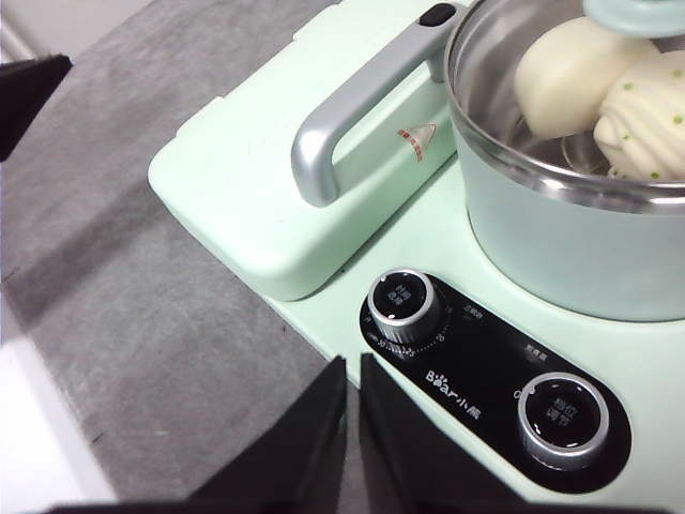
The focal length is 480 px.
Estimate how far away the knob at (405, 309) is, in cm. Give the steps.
Actual span ≈ 3.7 cm
Edges: (390, 271), (418, 341)
Span in the image = √((418 − 390)² + (341 − 271)²) = 75 px
Distance = focal length × actual span / span in the image = 480 × 3.7 / 75 = 23.7 cm
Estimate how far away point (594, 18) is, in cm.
17.8
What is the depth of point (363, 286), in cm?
26.8
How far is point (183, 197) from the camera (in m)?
0.307
